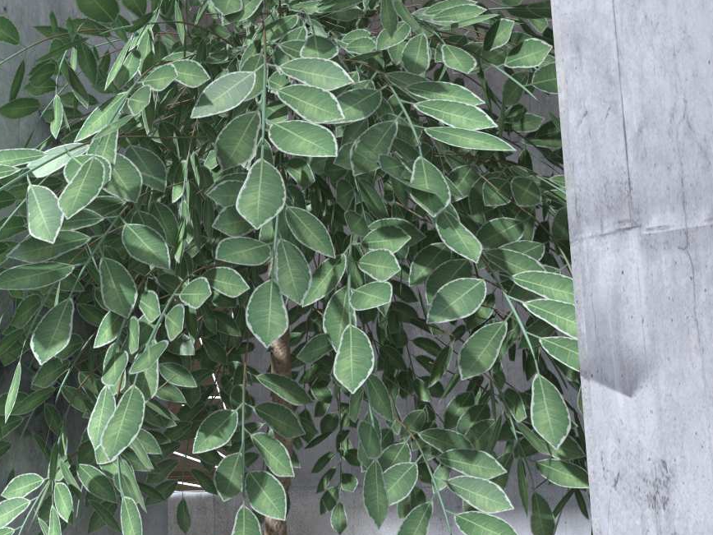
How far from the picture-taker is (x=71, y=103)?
1114 mm

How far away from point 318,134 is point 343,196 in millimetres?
165

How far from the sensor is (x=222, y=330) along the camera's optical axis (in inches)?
47.1

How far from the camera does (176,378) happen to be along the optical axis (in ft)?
3.32

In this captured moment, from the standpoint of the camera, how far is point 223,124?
1141 mm

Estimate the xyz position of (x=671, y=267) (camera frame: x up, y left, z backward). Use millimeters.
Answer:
(-1, -247, -581)

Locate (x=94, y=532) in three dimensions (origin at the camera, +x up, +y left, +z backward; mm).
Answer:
(-404, 402, -1048)

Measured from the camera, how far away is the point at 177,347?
3.67 feet

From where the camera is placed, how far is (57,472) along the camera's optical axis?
787 millimetres

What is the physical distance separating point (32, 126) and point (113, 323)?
50 centimetres

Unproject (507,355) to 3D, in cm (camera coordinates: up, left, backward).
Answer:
(-49, -83, -398)

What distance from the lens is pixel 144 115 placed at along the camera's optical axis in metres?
0.80

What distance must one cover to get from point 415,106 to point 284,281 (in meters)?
0.21

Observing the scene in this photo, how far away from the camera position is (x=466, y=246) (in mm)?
637

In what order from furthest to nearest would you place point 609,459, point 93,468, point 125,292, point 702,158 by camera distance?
1. point 93,468
2. point 125,292
3. point 702,158
4. point 609,459

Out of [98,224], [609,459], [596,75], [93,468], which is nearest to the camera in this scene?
[609,459]

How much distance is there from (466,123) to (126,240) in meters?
0.35

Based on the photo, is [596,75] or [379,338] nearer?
[596,75]

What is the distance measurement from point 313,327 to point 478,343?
2.13 ft

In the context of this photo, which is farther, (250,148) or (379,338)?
(379,338)

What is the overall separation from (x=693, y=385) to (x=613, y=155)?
0.65ft

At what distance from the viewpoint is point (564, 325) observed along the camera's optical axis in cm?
63

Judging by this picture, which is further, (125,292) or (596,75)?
(125,292)
